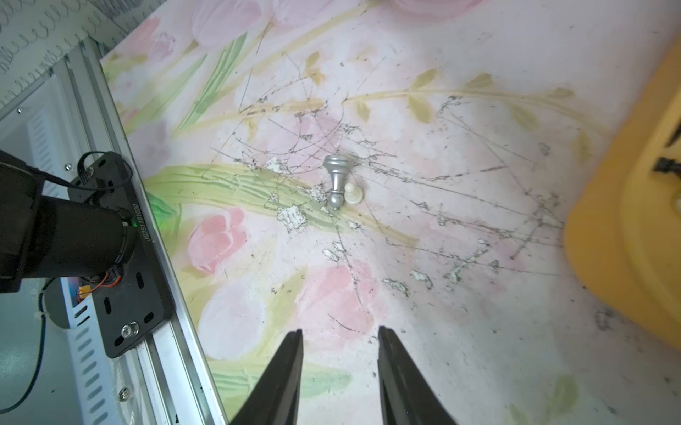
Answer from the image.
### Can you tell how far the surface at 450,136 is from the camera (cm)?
19.7 cm.

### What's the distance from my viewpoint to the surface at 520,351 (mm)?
157 mm.

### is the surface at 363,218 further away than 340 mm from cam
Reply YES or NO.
NO.

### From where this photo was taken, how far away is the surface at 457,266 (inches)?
6.9 in.

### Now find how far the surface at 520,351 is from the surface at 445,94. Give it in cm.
18.8 cm.

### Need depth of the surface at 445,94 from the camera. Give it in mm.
205 mm.

